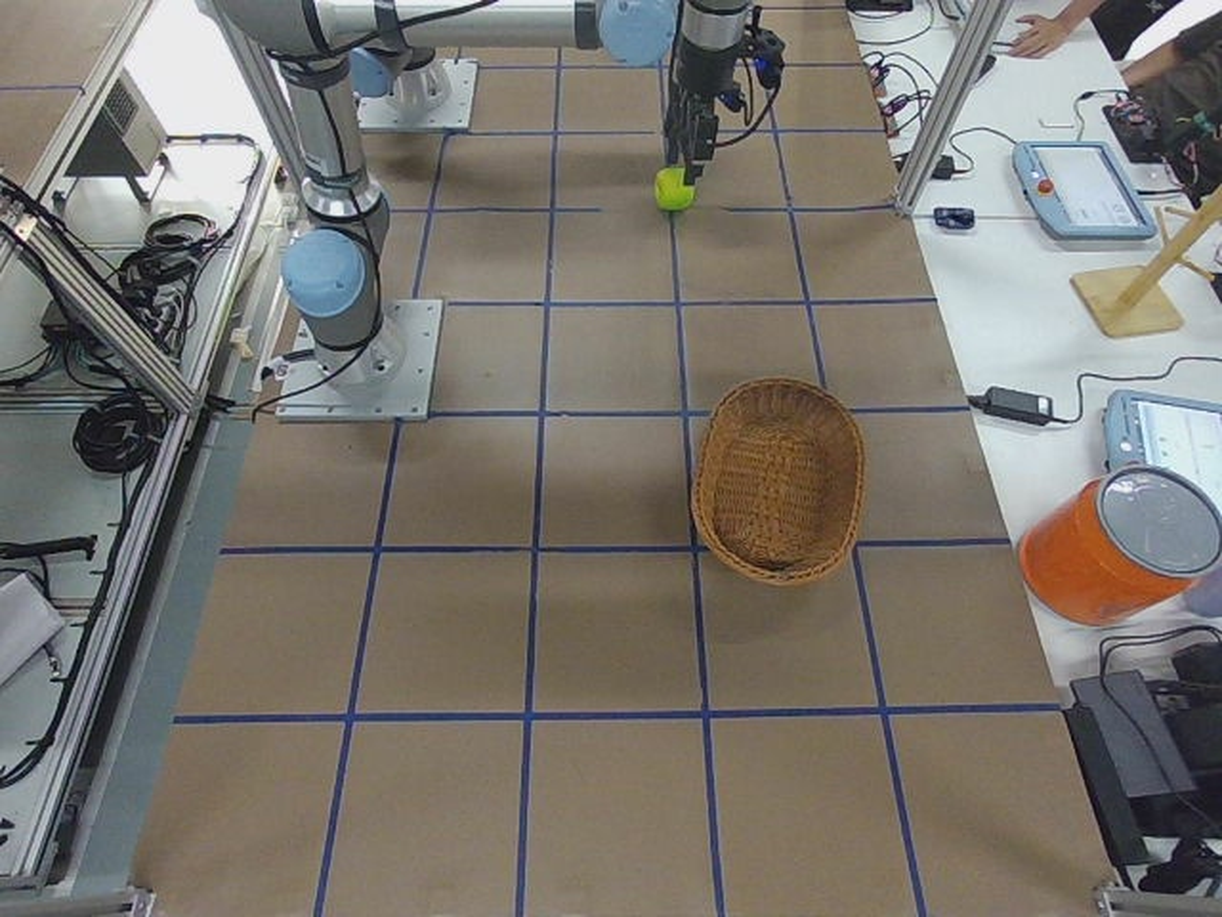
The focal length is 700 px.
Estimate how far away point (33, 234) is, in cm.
144.1
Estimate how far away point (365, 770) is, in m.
0.913
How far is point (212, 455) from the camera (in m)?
2.068
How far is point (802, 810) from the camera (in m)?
0.888
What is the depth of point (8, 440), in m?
1.906
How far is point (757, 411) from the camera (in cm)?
115.6
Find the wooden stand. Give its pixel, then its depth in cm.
(1121, 302), 137.3 cm
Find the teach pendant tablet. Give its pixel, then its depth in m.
(1074, 190), 1.513 m
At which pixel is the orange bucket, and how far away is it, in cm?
(1121, 543), 91.9 cm
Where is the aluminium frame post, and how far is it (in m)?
(980, 39), 1.099 m
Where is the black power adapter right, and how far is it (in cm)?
(1001, 402), 125.3 cm
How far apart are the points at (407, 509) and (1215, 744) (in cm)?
112.9
